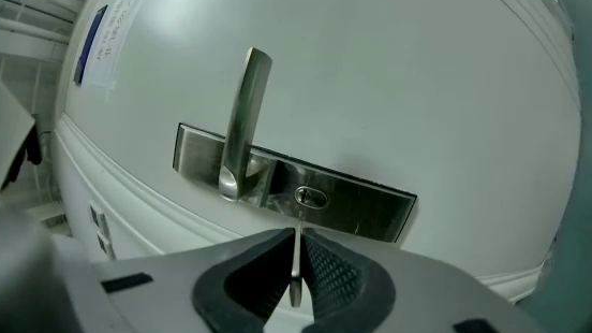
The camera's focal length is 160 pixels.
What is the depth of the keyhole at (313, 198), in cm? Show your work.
True span ≈ 3.6 cm
Edges: (295, 193), (326, 203)
Span in the image = √((326 - 295)² + (203 - 193)²) = 33 px
Distance from the camera = focal length · true span / span in the image = 160 · 3.6 / 33 = 17.5 cm
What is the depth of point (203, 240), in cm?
20.3
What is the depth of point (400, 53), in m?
0.159
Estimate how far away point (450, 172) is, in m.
0.163
